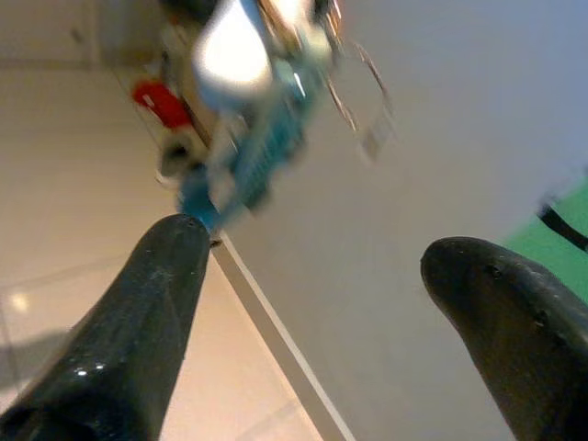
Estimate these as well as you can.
nearer the camera, the surface at (535,226) or the keys at (272,136)	keys at (272,136)
the surface at (171,220) camera distance (inches)	3.6
the surface at (243,268) depth (inches)	39.8
